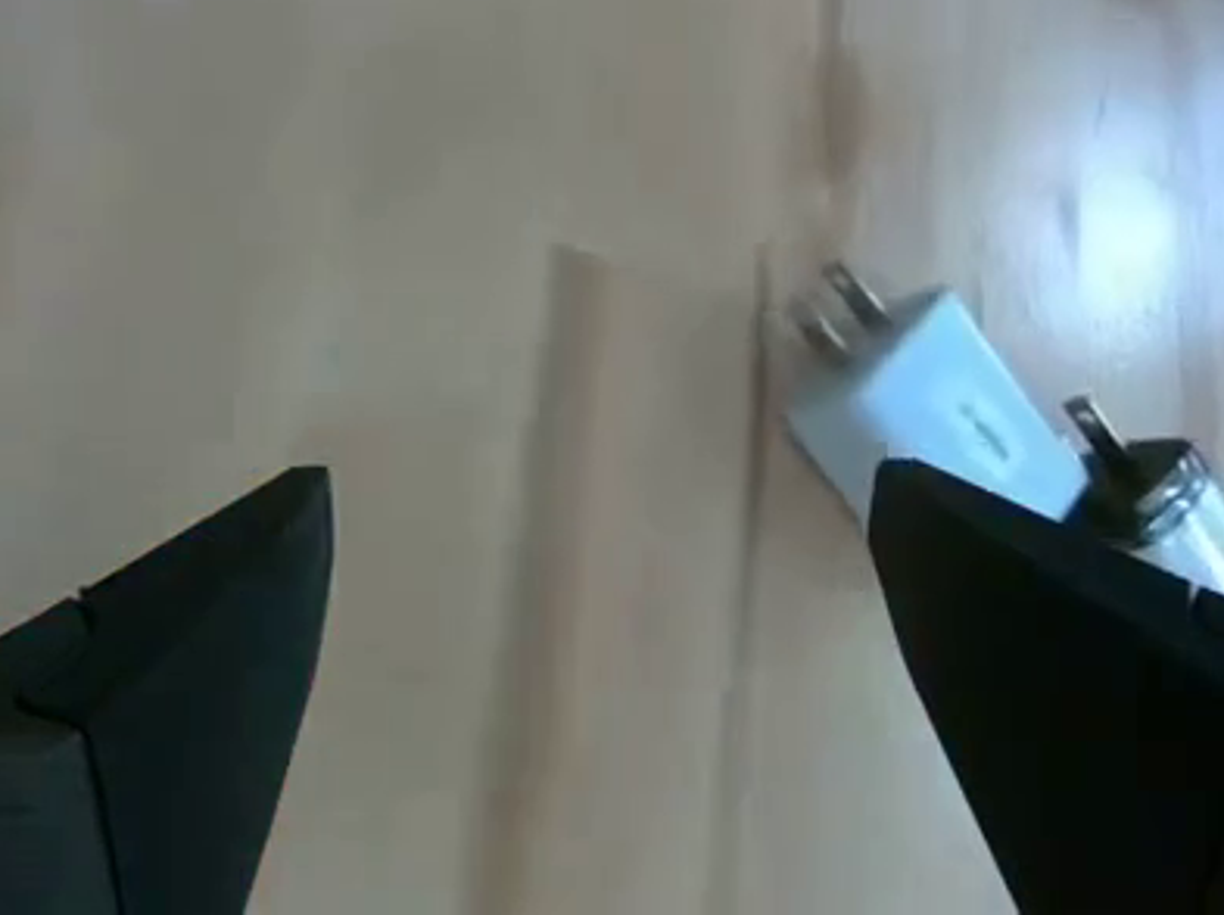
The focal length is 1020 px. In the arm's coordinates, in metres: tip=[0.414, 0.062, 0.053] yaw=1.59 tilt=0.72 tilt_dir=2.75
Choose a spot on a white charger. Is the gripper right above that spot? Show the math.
White charger: pixel (917, 396)
Where the gripper would land: (473, 564)
Offset right in the image: about 0.075 m
Offset up in the image: about 0.029 m
Image right, in the arm's axes = (cos(yaw), sin(yaw)) = (cos(1.59), sin(1.59)) = (-0.019, 1.000)
Image up, in the arm's axes = (-sin(yaw), cos(yaw)) = (-1.000, -0.019)
Move = offset right * image right + offset up * image up = 0.075 * (-0.019, 1.000) + 0.029 * (-1.000, -0.019) = (-0.030, 0.074) m
Goal = tip + move = (0.414, 0.062) + (-0.030, 0.074) = (0.384, 0.136) m
Distance to move = sqrt((-0.030)^2 + 0.074^2) = 0.080 m
Lined up (within 0.02 m)? 0.080 >= 0.02, so no
